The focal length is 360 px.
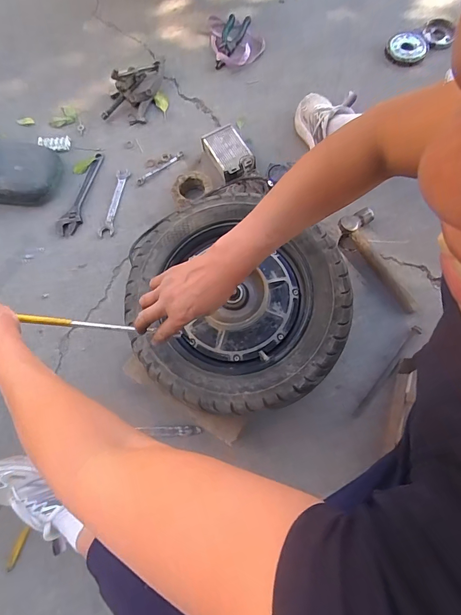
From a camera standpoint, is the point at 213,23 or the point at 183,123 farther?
the point at 213,23

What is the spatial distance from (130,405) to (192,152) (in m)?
0.645

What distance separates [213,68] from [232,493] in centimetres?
112.7

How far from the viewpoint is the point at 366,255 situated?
79.7cm

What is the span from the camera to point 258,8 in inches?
42.35

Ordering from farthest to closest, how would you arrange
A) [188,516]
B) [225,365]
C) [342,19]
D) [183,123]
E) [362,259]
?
[342,19] → [183,123] → [362,259] → [225,365] → [188,516]

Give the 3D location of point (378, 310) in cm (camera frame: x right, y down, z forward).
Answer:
(31.6, 0.6, 76.3)

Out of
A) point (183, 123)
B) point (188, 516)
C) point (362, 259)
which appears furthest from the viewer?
point (183, 123)

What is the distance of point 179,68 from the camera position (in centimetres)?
100.5

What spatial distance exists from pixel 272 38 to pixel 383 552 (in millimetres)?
1234

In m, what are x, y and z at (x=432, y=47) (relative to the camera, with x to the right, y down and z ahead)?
(0.540, -0.694, 0.953)

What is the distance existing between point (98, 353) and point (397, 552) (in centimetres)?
72.8

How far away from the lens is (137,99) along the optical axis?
0.966 m

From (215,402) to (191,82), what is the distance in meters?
0.887

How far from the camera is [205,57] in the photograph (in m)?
1.020

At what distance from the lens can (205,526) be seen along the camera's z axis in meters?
0.194

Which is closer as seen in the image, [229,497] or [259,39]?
[229,497]

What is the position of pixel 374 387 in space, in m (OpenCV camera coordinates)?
(0.289, 0.160, 0.714)

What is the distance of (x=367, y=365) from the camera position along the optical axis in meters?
0.733

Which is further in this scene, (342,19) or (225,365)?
(342,19)

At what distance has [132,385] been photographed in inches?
28.73

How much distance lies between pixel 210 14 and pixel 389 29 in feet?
1.719

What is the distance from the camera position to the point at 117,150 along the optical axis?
936mm
